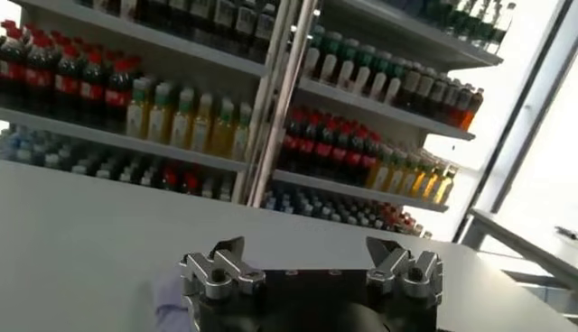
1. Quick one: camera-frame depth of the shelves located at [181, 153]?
roughly 1.045 metres
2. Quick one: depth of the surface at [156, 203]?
roughly 0.510 metres
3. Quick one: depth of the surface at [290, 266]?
roughly 0.458 metres
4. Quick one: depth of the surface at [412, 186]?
roughly 1.346 metres
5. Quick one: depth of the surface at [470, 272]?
roughly 0.638 metres
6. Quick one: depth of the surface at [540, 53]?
roughly 1.156 metres
